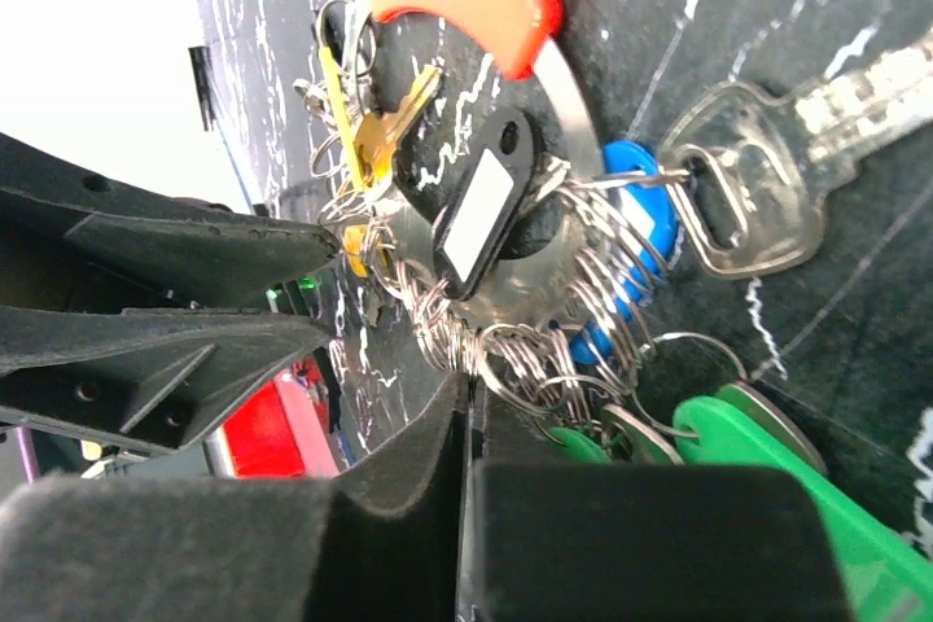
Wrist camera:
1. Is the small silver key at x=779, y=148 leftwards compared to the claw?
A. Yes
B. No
B. No
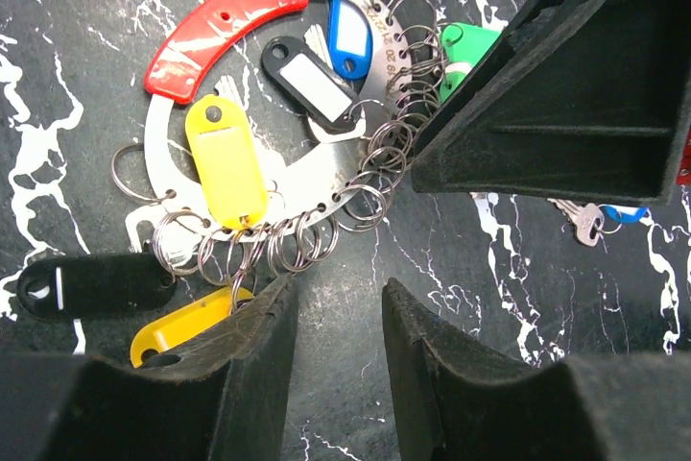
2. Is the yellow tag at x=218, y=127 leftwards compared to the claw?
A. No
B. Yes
B. Yes
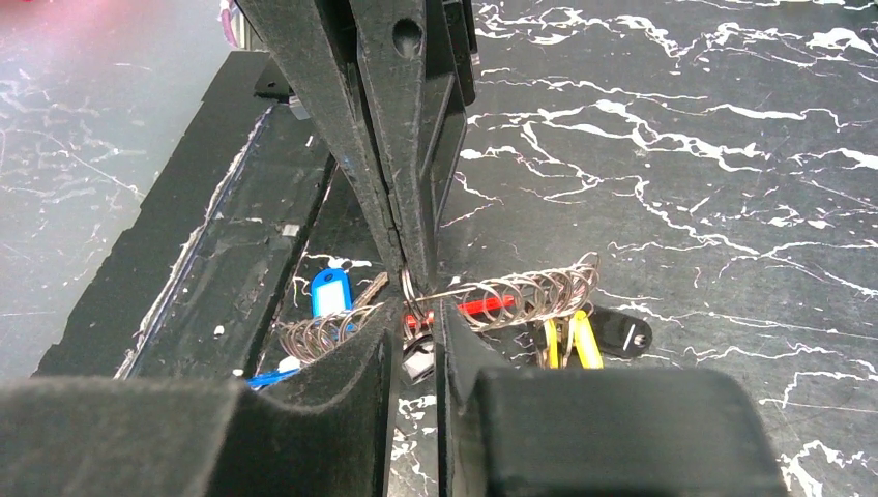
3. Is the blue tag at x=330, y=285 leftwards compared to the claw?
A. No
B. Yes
B. Yes
